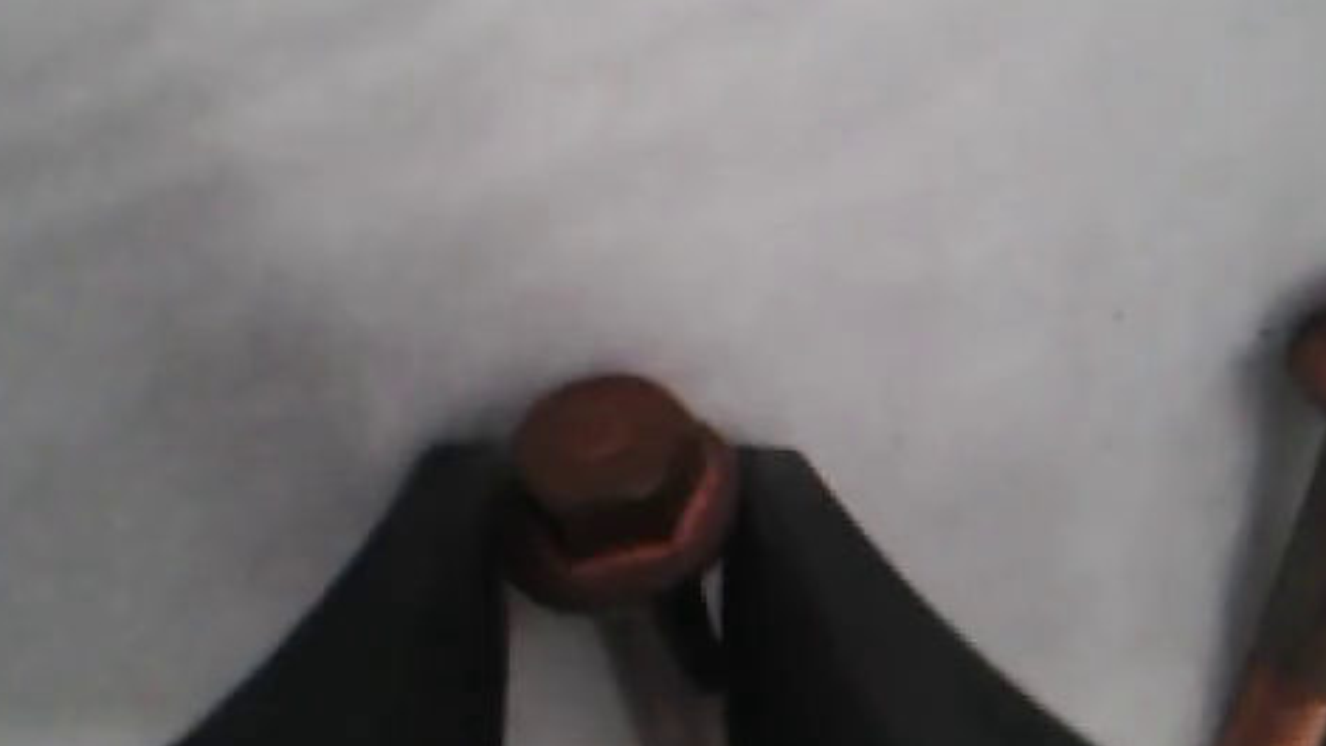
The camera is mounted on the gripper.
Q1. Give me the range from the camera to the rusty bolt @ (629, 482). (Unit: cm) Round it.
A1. 10 cm

